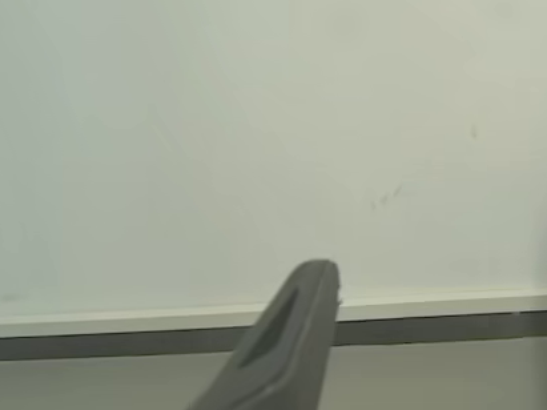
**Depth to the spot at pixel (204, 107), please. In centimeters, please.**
71.6 cm

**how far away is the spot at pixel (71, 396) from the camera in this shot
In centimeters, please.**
86.9 cm

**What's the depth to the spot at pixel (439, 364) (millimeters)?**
745 mm

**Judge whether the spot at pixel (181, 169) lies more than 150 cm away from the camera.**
No

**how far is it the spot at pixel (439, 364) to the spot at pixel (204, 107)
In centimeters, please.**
38.4 cm

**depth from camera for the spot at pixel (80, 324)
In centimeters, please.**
88.7 cm

